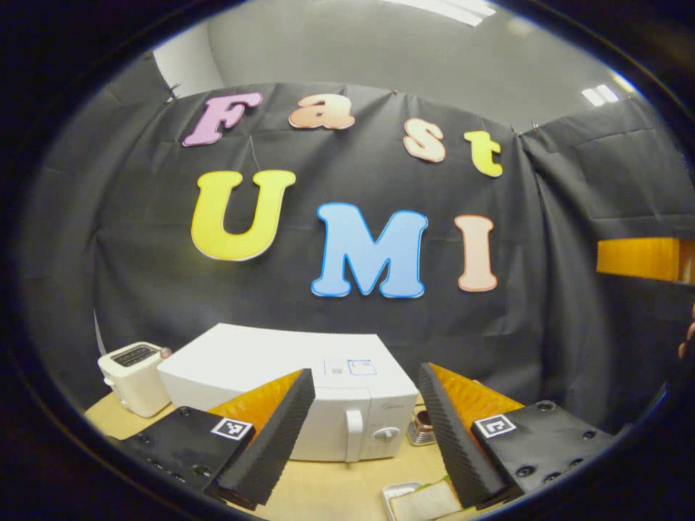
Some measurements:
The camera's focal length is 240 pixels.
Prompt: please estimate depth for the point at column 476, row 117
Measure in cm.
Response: Maybe 85.7 centimetres.

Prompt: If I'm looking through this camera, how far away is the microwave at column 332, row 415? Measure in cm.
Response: 27.4 centimetres.

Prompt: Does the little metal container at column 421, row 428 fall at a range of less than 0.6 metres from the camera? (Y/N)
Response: Y

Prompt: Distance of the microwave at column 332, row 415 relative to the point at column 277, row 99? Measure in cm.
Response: I get 115.3 centimetres.

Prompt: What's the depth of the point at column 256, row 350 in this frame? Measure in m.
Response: Approximately 0.389 metres.

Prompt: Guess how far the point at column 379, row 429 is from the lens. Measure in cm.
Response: Around 28.2 centimetres.

